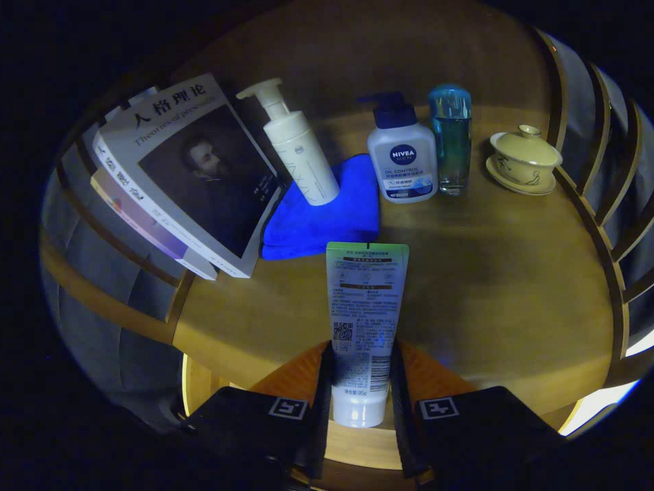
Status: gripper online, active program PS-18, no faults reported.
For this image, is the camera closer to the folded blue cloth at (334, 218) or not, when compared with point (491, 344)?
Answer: no
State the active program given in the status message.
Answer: PS-18
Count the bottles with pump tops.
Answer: There are two bottles with pump tops.
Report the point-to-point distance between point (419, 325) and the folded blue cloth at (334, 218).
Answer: about 14.2cm
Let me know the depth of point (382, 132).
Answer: about 16.1cm
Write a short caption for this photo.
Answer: A gripper holds a squeeze tube over a wooden table set with books, toiletries and a lidded tea bowl.
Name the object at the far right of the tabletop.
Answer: It is a pale yellow lidded tea bowl on a saucer.
